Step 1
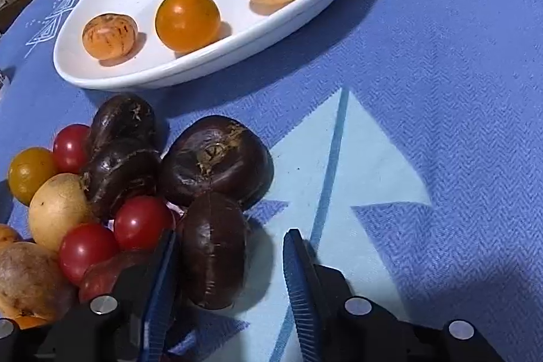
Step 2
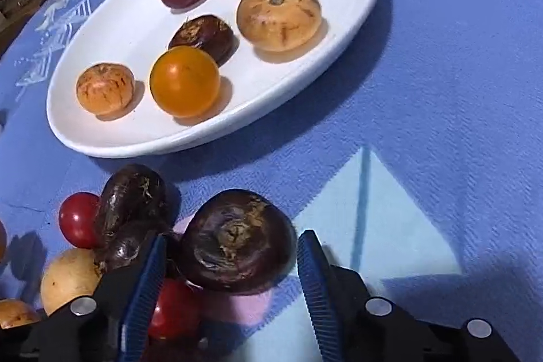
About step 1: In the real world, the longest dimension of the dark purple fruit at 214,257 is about four centimetres.
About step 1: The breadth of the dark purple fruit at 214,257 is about two centimetres.
